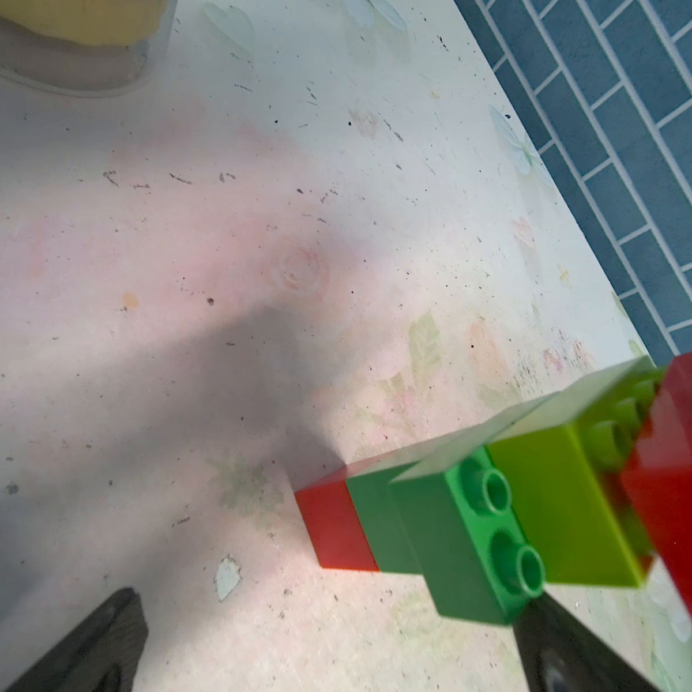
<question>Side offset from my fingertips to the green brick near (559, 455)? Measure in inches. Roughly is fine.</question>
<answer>2 in right, approximately.</answer>
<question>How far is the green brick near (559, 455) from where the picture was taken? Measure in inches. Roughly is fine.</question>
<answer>It's about 3 in away.</answer>
